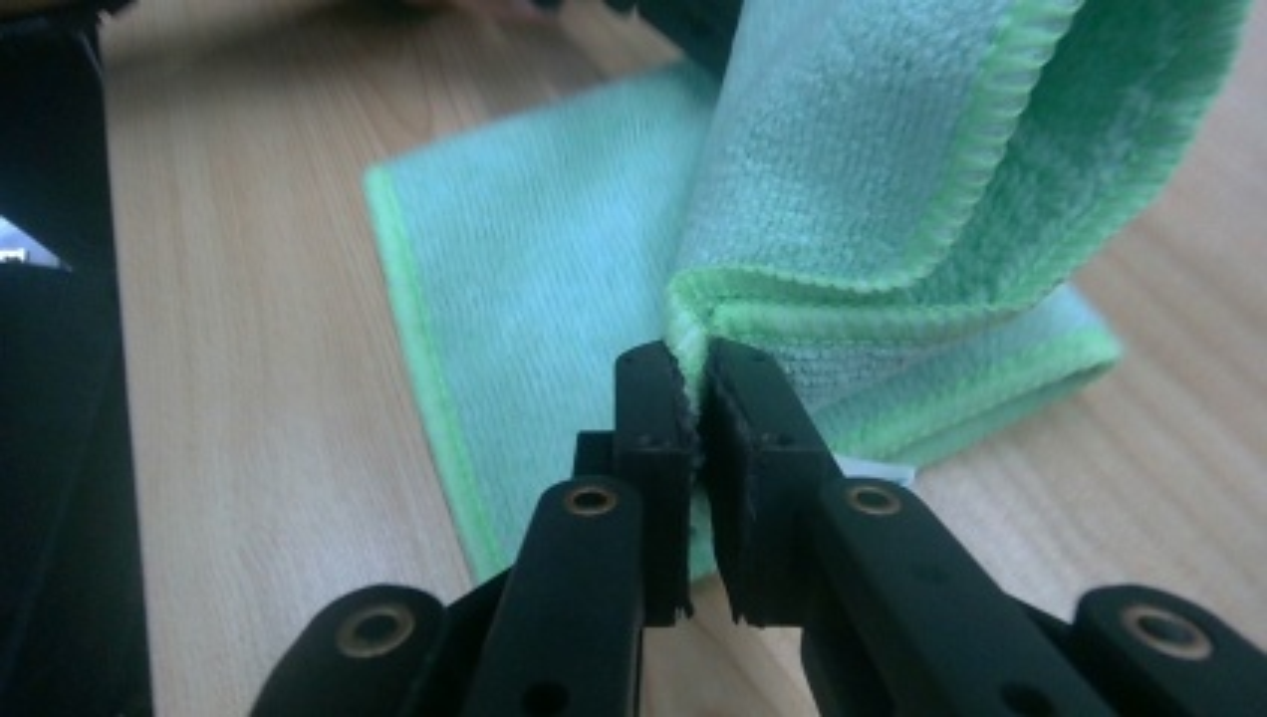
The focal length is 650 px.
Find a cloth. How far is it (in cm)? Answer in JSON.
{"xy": [841, 210], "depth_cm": 9.6}
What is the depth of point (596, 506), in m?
0.07
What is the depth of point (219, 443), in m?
0.15
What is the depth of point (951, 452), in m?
0.12
